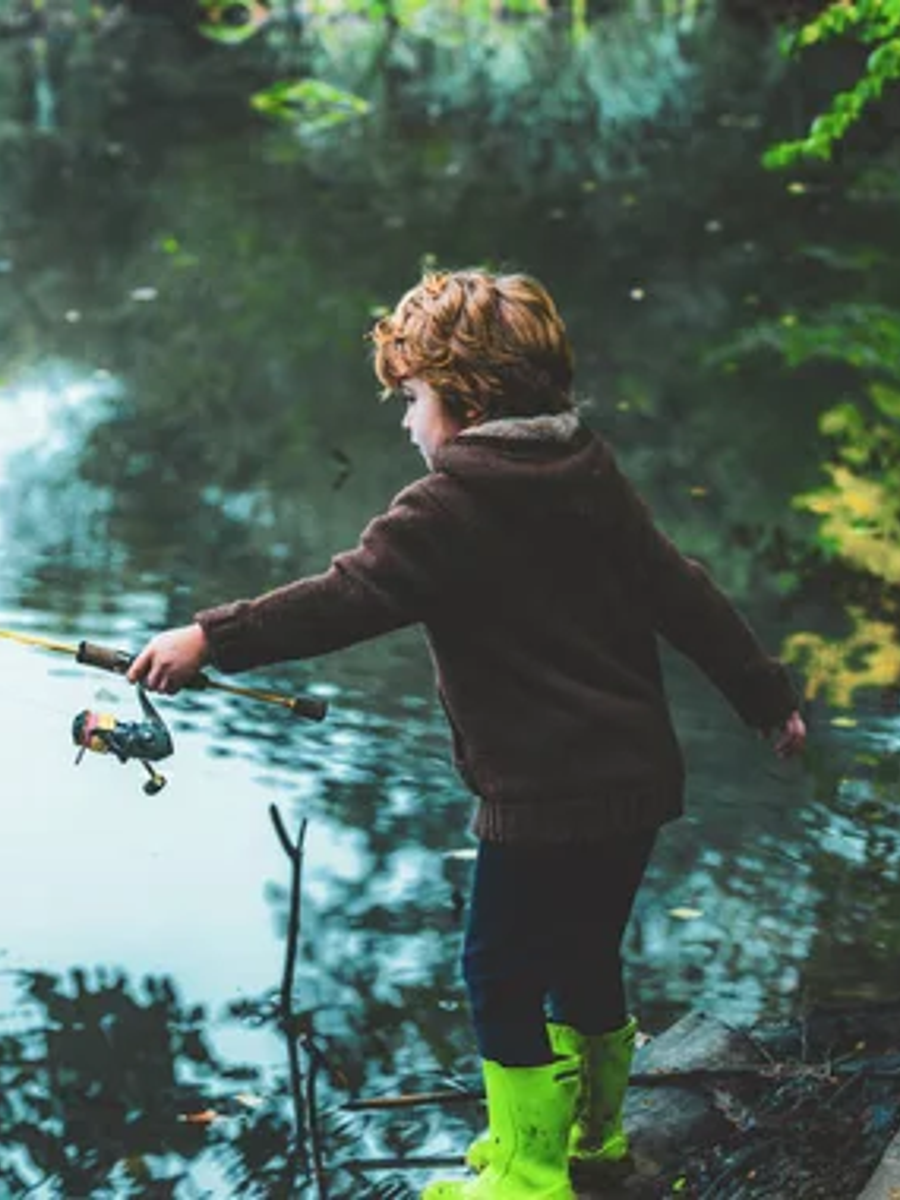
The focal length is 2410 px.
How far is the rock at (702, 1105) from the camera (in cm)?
409.4
